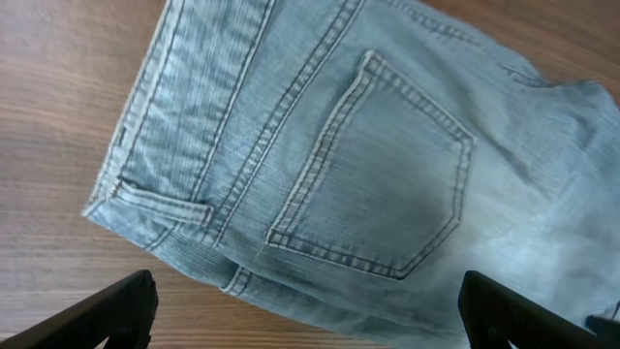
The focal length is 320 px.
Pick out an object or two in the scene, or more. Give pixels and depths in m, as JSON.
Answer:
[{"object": "stitched back pocket", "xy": [373, 184], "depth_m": 0.212}]

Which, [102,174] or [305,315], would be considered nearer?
[102,174]

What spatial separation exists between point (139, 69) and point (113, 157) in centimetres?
5.1

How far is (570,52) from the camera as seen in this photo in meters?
0.26

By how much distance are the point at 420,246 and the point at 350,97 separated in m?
0.12

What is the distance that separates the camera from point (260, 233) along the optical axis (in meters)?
0.19

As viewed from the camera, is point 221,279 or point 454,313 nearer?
point 221,279

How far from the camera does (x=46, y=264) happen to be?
0.600 ft

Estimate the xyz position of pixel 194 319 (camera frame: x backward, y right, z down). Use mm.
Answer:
(-218, -81, 101)

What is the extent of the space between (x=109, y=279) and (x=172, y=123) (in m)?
0.11

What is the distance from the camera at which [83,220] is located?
0.18 meters

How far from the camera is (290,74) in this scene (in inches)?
6.73

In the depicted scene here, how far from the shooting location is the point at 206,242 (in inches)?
7.16

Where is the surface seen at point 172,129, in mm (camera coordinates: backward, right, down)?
(-160, -70, -23)

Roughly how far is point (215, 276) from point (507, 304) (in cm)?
16.2

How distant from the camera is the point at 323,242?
207 mm

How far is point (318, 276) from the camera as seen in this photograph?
211 millimetres

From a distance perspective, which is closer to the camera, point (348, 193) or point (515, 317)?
point (515, 317)
